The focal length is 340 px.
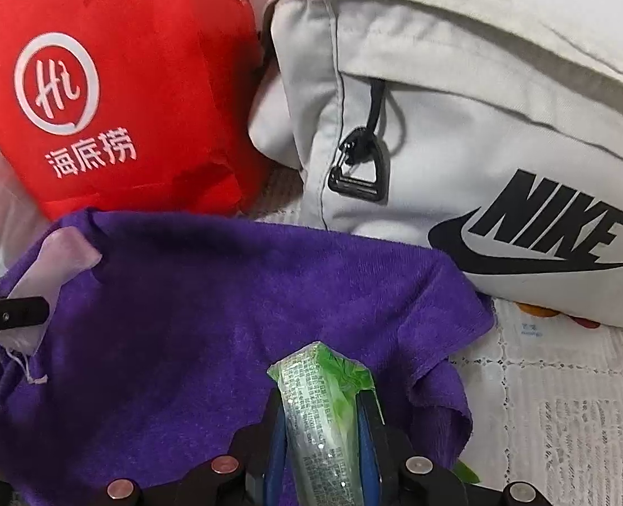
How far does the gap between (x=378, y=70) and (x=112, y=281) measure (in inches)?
9.18

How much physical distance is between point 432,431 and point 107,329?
21.8 centimetres

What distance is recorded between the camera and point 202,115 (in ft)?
0.662

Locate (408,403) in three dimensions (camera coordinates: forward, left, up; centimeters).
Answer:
(15.2, -4.8, -7.3)

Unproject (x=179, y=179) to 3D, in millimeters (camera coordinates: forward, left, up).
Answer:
(236, 96, 56)

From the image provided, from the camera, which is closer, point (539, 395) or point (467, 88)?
point (467, 88)

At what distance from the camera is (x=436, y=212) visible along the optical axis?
0.558ft

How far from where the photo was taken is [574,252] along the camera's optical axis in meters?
0.152

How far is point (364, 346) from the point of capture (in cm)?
18.3

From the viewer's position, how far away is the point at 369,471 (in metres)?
0.070

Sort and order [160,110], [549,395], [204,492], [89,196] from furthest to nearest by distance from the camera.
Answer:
[89,196], [160,110], [549,395], [204,492]

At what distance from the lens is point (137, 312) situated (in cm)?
21.7

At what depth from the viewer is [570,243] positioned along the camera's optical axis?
0.150 m

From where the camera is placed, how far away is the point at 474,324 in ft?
0.532

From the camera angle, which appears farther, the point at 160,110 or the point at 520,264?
the point at 160,110

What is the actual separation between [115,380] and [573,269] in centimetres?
29.1

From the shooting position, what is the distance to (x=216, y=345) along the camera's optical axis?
0.644 ft

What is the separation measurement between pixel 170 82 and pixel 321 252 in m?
0.145

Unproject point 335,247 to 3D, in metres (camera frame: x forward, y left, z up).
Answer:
(0.206, -0.014, 0.004)

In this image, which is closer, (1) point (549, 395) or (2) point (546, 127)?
(2) point (546, 127)

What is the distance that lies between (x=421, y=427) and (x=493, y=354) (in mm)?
81

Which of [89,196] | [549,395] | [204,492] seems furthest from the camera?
[89,196]

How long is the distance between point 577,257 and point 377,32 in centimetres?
15.9
